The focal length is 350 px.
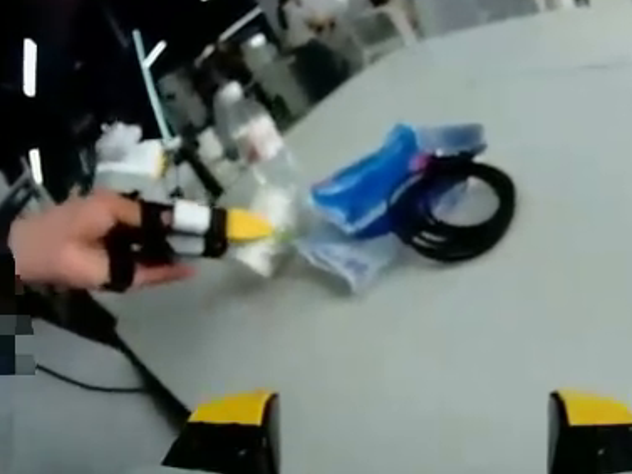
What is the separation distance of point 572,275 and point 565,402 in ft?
0.45

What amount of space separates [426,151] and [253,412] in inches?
11.61

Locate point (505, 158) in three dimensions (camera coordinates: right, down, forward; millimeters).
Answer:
(178, -77, 299)

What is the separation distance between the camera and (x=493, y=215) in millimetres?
235

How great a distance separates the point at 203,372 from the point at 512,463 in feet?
0.89

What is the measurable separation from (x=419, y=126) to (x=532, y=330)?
1.159 ft

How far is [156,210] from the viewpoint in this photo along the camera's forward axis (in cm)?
28.7

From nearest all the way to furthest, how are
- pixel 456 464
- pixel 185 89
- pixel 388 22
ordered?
pixel 456 464
pixel 388 22
pixel 185 89

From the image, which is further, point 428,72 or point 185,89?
point 185,89

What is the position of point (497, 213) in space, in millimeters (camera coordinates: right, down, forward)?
(130, -17, 233)

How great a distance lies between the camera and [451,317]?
0.21 meters

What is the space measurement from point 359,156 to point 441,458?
39.9cm

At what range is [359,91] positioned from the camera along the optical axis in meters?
0.79

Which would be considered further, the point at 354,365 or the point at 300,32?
the point at 300,32

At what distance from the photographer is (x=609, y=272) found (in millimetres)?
157

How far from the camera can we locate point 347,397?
0.21m

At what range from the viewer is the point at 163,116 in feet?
2.00

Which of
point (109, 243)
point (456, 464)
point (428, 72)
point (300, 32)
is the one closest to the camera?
point (456, 464)

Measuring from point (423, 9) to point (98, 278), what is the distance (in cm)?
126.1

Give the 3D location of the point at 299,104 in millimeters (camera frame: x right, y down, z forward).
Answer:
(-258, -1609, 4168)

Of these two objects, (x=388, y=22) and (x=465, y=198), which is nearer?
(x=465, y=198)

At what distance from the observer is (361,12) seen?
8.291 feet

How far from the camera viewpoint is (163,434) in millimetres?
281
